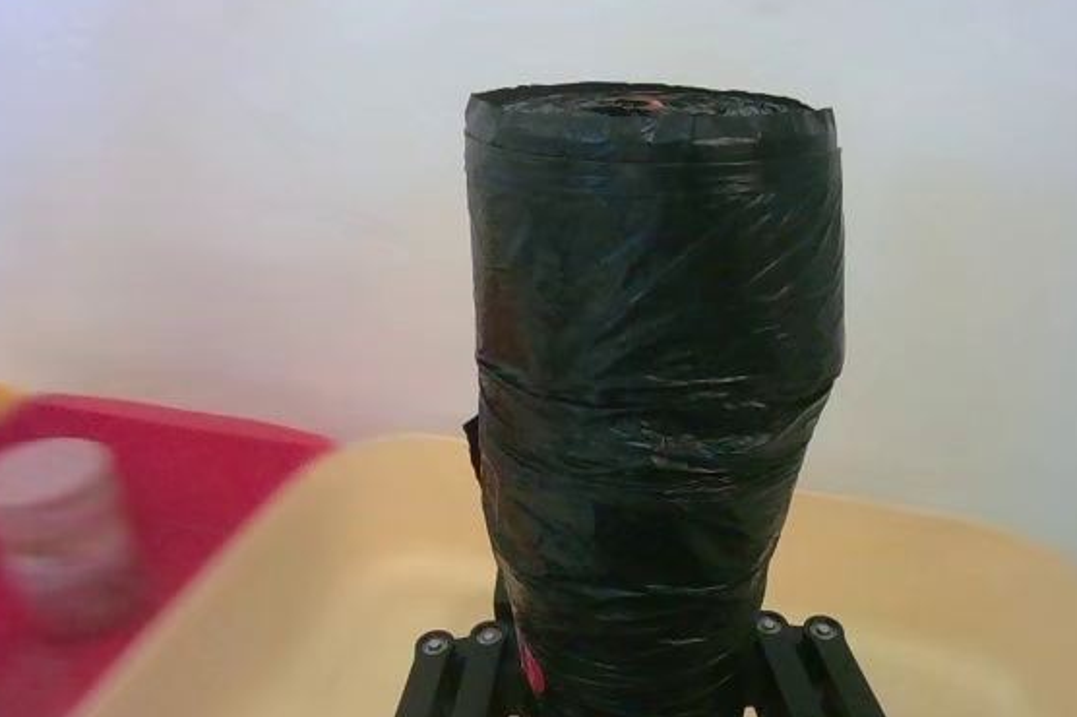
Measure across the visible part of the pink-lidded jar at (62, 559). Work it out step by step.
Actual size ~ 9.0 cm
Endpoints: (35, 440), (79, 632)
Apparent size = sqrt((79 - 35)**2 + (632 - 440)**2) = 197 px
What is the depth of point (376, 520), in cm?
39.2
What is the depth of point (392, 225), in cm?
40.4
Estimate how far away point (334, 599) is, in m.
0.373
